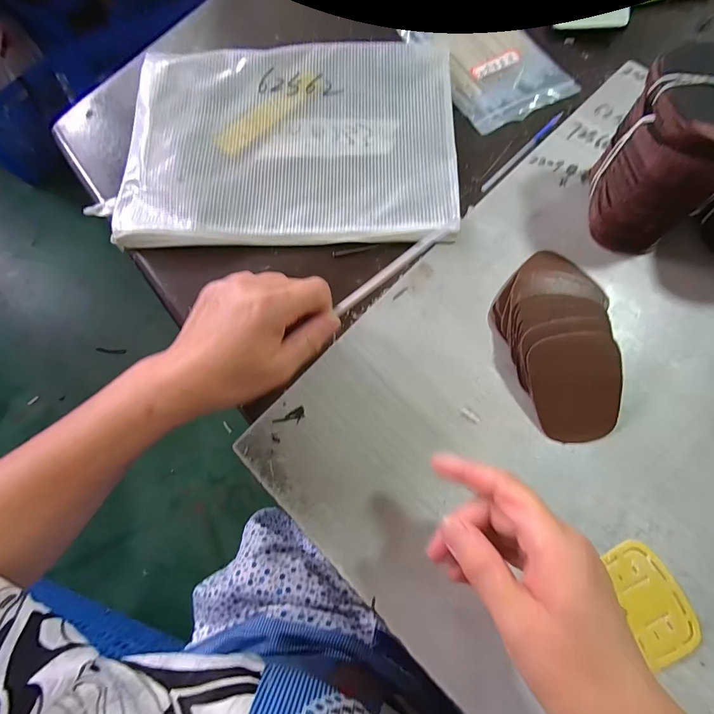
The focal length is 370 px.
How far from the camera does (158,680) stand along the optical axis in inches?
8.26

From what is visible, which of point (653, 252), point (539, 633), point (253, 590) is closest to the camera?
point (539, 633)

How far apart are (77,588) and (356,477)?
1.064m

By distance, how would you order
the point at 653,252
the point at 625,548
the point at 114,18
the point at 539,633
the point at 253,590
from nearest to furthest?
the point at 539,633
the point at 625,548
the point at 653,252
the point at 253,590
the point at 114,18

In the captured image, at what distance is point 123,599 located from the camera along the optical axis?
936mm

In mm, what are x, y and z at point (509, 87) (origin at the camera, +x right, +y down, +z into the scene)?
(156, -276, 382)

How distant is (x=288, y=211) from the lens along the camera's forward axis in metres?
0.357

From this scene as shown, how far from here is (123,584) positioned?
946mm

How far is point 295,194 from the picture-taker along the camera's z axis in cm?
36.2

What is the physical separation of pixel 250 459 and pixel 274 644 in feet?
0.612

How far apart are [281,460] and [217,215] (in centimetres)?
23.1

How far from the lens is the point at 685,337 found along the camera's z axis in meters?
0.313

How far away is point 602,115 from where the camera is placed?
37.5 cm

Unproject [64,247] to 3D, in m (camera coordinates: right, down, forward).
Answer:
(-1.002, -0.374, 1.280)

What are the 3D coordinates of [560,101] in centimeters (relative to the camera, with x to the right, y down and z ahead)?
(20.9, -26.3, 38.4)

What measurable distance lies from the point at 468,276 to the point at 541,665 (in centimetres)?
26.7

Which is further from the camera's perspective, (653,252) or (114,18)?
(114,18)

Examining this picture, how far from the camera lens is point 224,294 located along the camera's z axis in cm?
25.7

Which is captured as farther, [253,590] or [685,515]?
[253,590]

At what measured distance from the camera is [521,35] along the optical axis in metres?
0.401

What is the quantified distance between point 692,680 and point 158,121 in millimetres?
622

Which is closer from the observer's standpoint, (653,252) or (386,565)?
(386,565)

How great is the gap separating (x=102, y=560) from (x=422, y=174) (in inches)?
46.13
